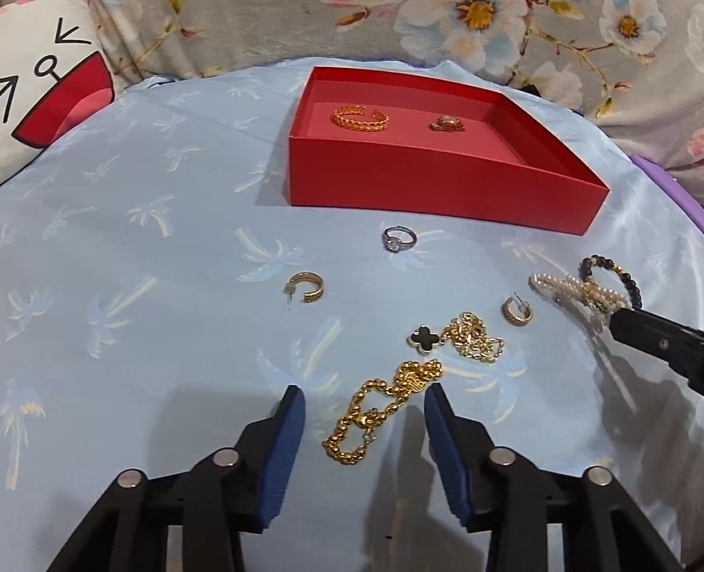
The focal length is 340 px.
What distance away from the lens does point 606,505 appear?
0.047m

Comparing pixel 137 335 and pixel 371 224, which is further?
pixel 371 224

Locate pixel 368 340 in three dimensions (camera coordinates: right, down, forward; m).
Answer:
(0.007, 0.024, 0.150)

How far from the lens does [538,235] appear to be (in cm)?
22.8

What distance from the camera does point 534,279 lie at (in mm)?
191

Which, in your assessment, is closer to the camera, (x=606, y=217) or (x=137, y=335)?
(x=137, y=335)

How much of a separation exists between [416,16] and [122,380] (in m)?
0.585

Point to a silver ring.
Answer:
(398, 237)

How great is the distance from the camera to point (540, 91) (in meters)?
0.499

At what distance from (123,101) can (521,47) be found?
632 millimetres

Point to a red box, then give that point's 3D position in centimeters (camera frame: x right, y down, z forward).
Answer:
(440, 189), at (5.7, -6.3, 21.0)

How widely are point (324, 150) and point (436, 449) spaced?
16.6cm

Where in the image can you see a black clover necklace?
(424,339)

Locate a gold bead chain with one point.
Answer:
(379, 410)

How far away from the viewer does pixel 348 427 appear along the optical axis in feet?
0.397

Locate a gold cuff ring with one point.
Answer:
[361, 117]

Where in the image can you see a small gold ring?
[446, 123]

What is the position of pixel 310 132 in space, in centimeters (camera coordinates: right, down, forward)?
(-4.1, -14.9, 30.4)

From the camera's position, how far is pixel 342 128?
0.319 metres

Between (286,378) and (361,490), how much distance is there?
54mm

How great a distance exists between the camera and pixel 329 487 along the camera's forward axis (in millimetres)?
104

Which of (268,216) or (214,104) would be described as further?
(214,104)

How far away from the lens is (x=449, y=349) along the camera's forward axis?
0.492 ft
